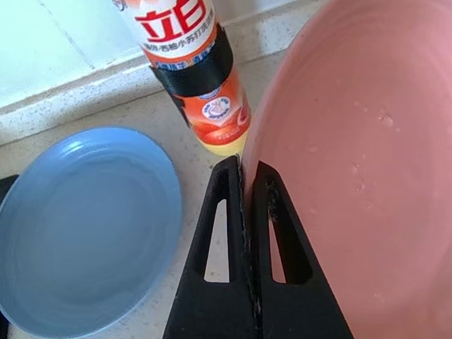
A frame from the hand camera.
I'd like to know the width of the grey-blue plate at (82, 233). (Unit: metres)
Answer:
About 0.206 m
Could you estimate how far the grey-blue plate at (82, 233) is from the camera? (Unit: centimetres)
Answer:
About 37.5 cm
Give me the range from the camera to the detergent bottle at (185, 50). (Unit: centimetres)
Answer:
About 24.6 cm
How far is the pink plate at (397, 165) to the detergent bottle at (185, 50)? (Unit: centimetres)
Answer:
About 14.7 cm
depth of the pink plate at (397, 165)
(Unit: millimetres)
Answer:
About 192 mm
